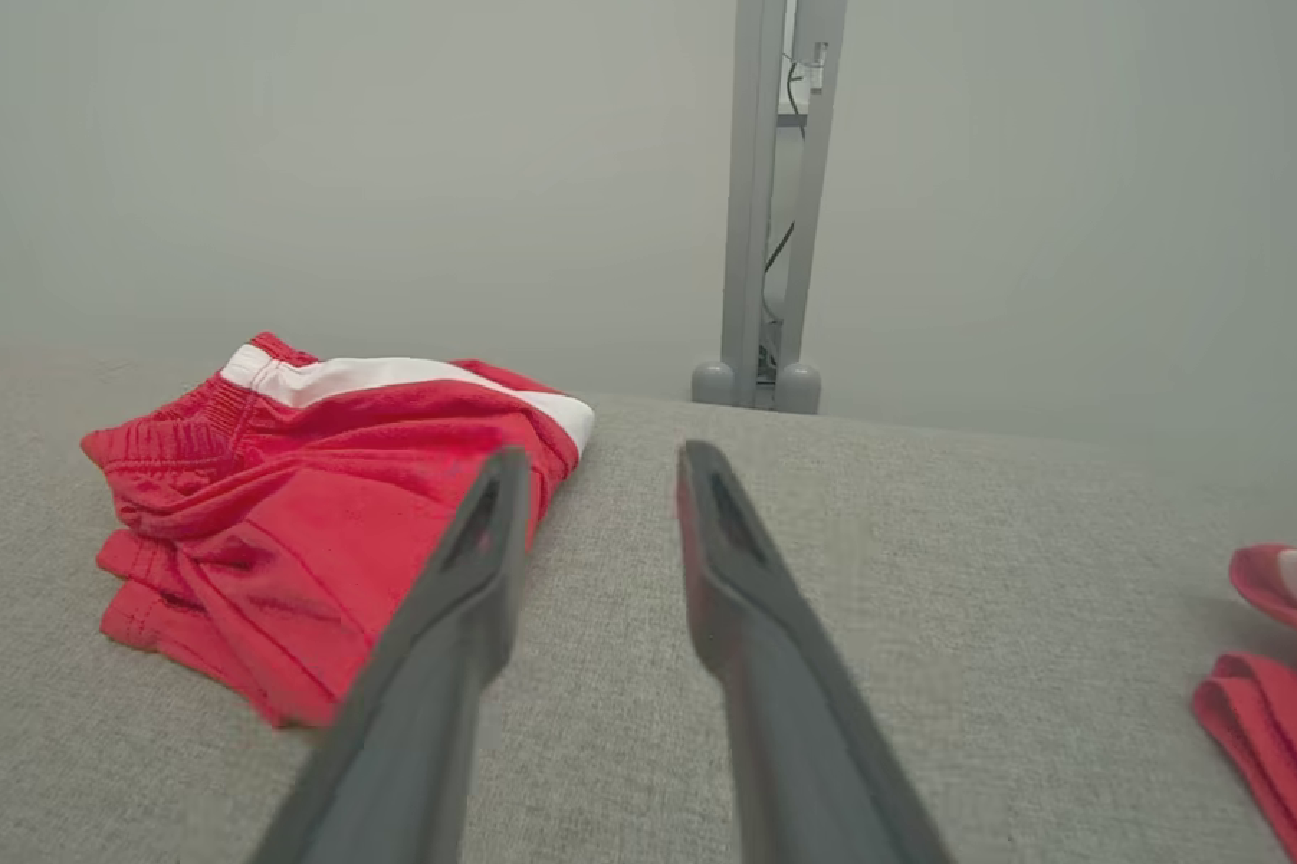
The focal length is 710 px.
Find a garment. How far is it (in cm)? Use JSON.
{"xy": [289, 480], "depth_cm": 22.7}
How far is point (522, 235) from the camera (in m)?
0.622
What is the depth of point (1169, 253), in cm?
50.8
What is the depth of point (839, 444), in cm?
32.7
